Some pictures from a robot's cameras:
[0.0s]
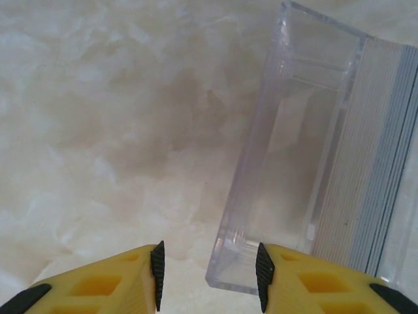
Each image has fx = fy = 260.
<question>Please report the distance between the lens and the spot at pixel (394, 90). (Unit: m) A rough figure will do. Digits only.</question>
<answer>0.15</answer>
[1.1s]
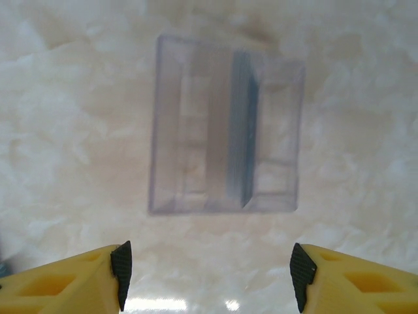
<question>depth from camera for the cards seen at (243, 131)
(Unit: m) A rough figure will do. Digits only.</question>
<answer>0.22</answer>
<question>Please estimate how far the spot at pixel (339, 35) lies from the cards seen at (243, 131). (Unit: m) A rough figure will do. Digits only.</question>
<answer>0.13</answer>
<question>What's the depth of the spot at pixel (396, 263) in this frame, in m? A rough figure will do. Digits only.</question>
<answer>0.24</answer>
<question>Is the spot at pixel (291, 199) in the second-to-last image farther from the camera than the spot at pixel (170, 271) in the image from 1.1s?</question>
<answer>No.</answer>
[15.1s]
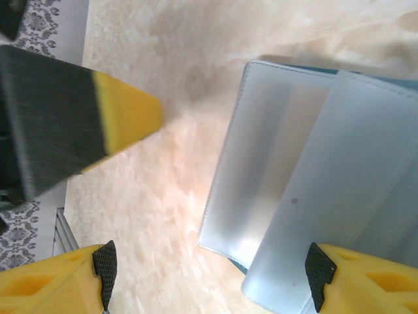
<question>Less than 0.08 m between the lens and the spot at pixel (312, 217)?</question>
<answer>No.</answer>
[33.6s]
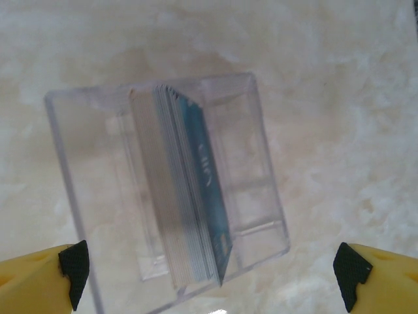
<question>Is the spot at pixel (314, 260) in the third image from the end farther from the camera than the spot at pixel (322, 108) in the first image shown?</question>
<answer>No.</answer>
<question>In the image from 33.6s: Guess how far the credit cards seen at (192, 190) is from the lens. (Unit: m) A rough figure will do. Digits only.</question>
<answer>0.11</answer>
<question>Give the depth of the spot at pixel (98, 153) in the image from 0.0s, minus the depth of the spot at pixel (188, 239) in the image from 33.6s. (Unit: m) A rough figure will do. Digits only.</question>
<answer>0.04</answer>
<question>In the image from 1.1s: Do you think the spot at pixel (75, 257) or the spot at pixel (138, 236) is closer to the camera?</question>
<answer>spot at pixel (75, 257)</answer>
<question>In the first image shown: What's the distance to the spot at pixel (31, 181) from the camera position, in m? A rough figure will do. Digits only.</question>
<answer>0.15</answer>
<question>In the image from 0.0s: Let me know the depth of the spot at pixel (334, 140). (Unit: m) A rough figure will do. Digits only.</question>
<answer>0.15</answer>
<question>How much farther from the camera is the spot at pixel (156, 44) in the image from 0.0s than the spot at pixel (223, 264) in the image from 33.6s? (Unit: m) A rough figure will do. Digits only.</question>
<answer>0.03</answer>
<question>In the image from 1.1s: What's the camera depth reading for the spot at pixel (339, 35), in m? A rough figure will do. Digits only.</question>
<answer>0.23</answer>
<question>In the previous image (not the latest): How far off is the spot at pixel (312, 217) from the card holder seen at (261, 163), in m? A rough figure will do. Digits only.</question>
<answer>0.04</answer>
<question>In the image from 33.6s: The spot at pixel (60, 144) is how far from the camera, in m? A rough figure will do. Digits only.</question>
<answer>0.16</answer>
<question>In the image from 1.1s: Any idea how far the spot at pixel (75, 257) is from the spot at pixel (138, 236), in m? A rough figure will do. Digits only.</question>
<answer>0.13</answer>
